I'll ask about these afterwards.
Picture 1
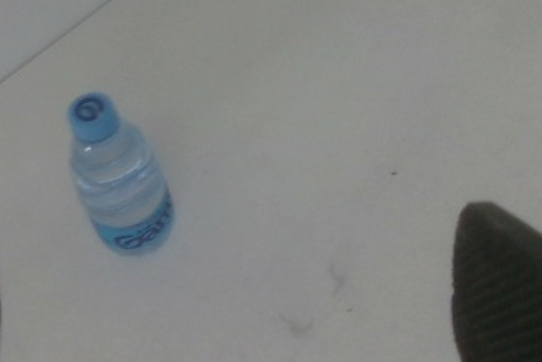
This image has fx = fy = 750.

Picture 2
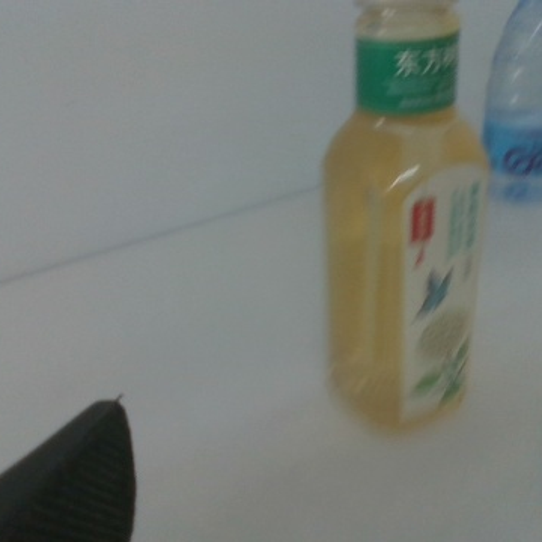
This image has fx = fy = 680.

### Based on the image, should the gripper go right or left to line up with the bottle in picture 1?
left

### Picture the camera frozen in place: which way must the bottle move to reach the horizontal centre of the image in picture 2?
left

